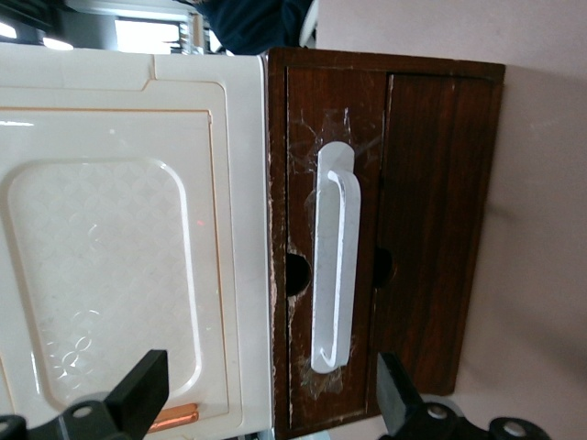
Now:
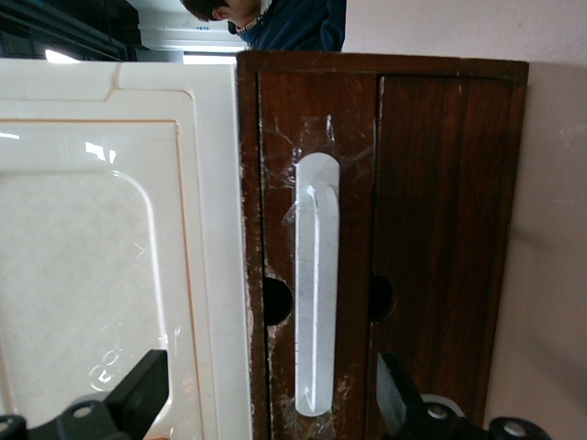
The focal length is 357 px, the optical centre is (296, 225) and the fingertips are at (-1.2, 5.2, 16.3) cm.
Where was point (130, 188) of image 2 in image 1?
[164, 174]
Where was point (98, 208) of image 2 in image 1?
[133, 194]
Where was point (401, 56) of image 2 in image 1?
[407, 56]
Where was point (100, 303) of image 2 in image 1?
[134, 284]
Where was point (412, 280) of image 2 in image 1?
[409, 250]
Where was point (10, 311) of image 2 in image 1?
[46, 295]
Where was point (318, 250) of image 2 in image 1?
[343, 228]
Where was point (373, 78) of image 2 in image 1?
[384, 75]
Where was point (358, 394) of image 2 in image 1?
[361, 351]
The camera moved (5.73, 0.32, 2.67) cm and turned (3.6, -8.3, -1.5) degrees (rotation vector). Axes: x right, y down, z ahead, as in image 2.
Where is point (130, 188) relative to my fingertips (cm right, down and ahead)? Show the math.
Same point in image 1: (164, 174)
Lens distortion: small
Corrected for the turn = (164, 174) rotated by (-3.6, 8.3, 1.5) degrees = (222, 196)
Parallax in x = 222 - 130 = 92 px
Pixels from centre = 222 - 296 = -74 px
Depth = (focal length * move right - pixels from centre * move ahead) / parallax = (357 * 5.73 - (-74) * 2.67) / 92 = (2045.61 - (-197.58)) / 92 = 2243.19 / 92 = 24.4 cm
Right of the camera = (x - centre x) * depth / focal length = (130 - 296) * 24.4 / 357 = -11.3 cm
Down from the camera = (y - centre y) * depth / focal length = (188 - 225) * 24.4 / 357 = -2.5 cm
From the fingertips = (right, down, depth) - fingertips = (-11.3, -2.5, 24.4) - (-1.2, 5.2, 16.3) = (-10.1, -7.7, 8.1) cm
Between the fingers? no
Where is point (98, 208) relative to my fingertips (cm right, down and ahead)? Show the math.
Same point in image 1: (133, 194)
Lens distortion: small
Corrected for the turn = (133, 194) rotated by (-3.6, 8.3, 1.5) degrees = (193, 214)
Parallax in x = 193 - 98 = 95 px
Pixels from centre = 193 - 296 = -103 px
Depth = (focal length * move right - pixels from centre * move ahead) / parallax = (357 * 5.73 - (-103) * 2.67) / 95 = (2045.61 - (-275.01)) / 95 = 2320.62 / 95 = 24.4 cm
Right of the camera = (x - centre x) * depth / focal length = (98 - 296) * 24.4 / 357 = -13.5 cm
Down from the camera = (y - centre y) * depth / focal length = (208 - 225) * 24.4 / 357 = -1.2 cm
From the fingertips = (right, down, depth) - fingertips = (-13.5, -1.2, 24.4) - (-1.2, 5.2, 16.3) = (-12.3, -6.4, 8.1) cm
Between the fingers? no
